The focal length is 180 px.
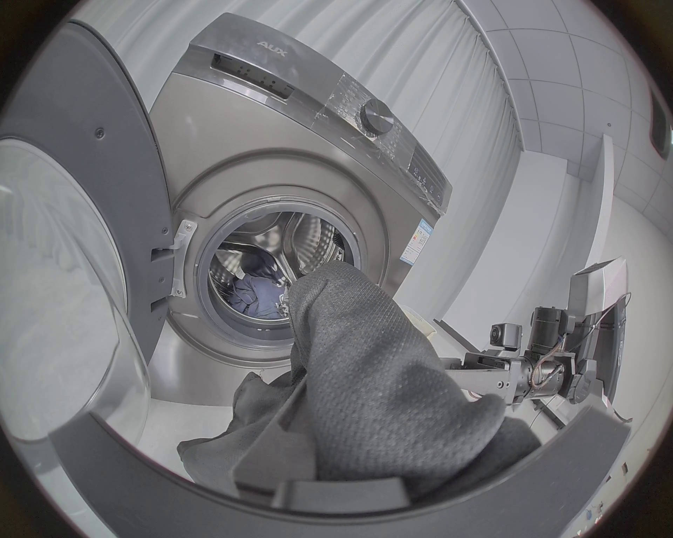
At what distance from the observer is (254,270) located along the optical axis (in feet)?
2.029

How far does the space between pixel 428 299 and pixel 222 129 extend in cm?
205.6

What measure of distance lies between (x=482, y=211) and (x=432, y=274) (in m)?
0.944

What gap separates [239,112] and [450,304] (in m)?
2.733

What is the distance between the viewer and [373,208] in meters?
0.329

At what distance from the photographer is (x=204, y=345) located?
303mm

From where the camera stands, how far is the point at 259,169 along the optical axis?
0.734ft

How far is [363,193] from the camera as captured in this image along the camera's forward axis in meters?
0.306

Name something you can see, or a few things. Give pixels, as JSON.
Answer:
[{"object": "garment", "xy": [378, 378]}, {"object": "open door", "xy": [76, 210]}]

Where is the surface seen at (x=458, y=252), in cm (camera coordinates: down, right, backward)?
(-16.3, 126.8, -167.0)

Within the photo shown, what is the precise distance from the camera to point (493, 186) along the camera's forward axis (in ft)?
4.891

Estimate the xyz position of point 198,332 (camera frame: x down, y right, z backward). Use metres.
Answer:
(0.126, -0.267, -0.289)

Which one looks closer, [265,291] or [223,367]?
[223,367]

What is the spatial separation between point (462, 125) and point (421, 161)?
1.287m

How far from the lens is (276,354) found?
1.311ft

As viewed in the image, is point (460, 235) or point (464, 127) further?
point (460, 235)

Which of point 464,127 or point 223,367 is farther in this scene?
point 464,127

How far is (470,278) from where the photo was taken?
2070 mm
